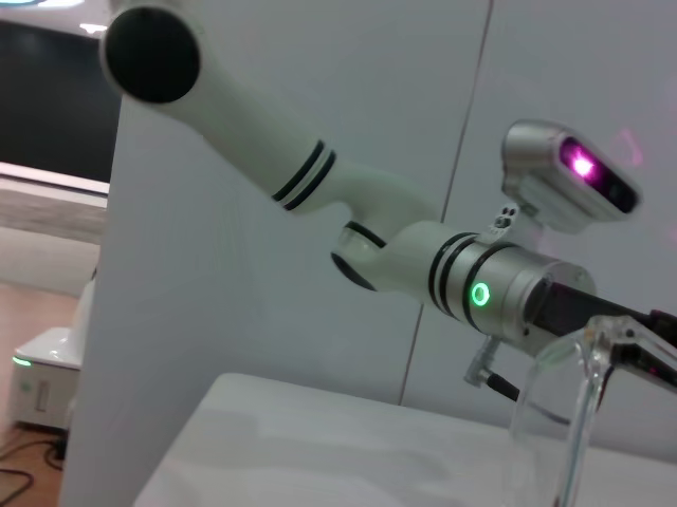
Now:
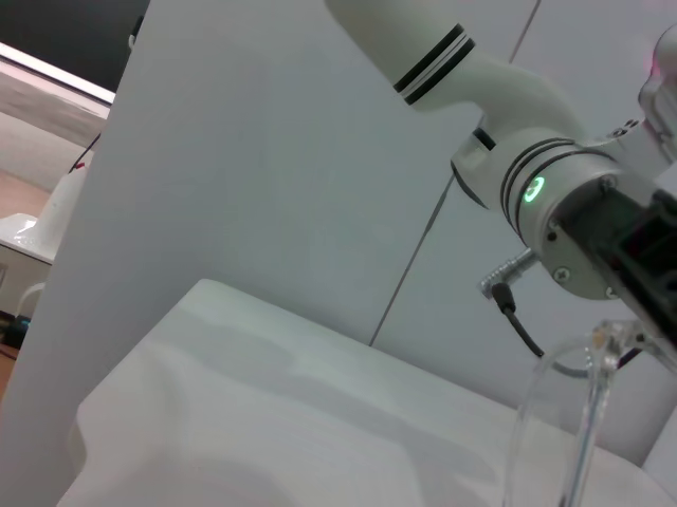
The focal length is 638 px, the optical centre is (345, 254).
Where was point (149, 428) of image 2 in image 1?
out of view
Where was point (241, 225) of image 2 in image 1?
[248, 313]
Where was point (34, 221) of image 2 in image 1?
[67, 332]
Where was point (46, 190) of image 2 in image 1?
[74, 297]
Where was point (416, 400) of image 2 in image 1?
[452, 457]
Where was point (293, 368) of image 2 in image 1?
[319, 452]
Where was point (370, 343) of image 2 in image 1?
[398, 402]
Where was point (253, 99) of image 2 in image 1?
[235, 192]
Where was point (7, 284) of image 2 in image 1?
[52, 399]
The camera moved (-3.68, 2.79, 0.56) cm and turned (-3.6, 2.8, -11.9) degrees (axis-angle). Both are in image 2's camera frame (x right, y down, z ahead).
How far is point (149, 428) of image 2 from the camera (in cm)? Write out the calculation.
Match in image 1: out of view, so can't triangulate
Depth ~ 38.2 cm
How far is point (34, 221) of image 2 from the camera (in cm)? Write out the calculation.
Match in image 1: (67, 332)
Lens distortion: small
Corrected for the turn = (67, 332) rotated by (3.6, -2.8, 11.9) degrees = (24, 230)
Shift in x = 24 - 34 = -10 px
Pixels from centre = 24 - 345 = -321 px
Depth = (focal length * move right - pixels from centre * move ahead) / shift = (638 * (-3.68) - (-321) * 0.56) / (-10) = (-2347.84 - (-179.76)) / (-10) = -2168.08 / (-10) = 216.8 cm
